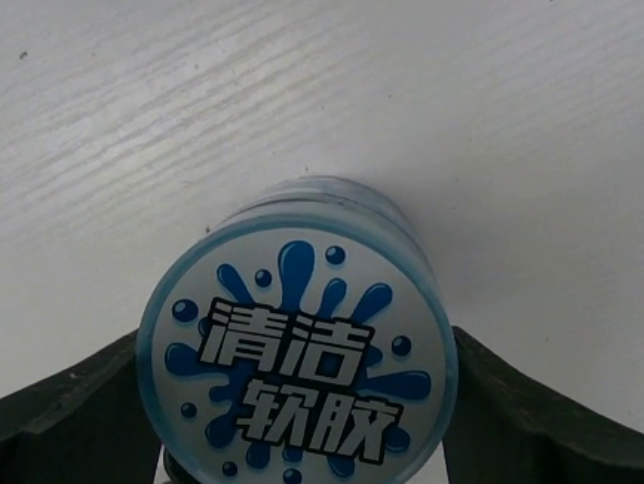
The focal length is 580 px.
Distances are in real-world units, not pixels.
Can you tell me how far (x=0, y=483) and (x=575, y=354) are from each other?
0.527 ft

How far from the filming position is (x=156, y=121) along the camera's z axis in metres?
0.175

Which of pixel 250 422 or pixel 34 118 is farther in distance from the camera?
pixel 34 118

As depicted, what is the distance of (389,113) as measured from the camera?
0.553 ft

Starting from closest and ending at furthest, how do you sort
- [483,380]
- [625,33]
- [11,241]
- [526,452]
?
[526,452], [483,380], [625,33], [11,241]

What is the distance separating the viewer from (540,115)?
0.542ft

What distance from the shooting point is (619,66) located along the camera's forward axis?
161 mm

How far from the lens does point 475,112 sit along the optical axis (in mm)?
166

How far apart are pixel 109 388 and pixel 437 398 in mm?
60

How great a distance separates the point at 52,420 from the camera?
8.1cm

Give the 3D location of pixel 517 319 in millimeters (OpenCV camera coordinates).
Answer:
(60, 24, 177)

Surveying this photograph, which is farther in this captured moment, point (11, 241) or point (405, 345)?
point (11, 241)

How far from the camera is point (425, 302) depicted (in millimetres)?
106

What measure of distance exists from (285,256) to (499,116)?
91mm

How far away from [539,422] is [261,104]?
12.1 centimetres

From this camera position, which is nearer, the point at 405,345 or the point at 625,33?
the point at 405,345

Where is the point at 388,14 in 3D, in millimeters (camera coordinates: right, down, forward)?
(18, -63, 163)

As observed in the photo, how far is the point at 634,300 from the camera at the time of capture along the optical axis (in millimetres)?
173

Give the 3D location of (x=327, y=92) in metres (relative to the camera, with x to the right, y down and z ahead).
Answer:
(0.001, -0.043, 0.169)

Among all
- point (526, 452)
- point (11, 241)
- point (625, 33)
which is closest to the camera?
point (526, 452)

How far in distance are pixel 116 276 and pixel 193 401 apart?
0.083 meters

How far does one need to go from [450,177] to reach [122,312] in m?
0.112

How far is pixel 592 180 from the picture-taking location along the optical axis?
0.167 m
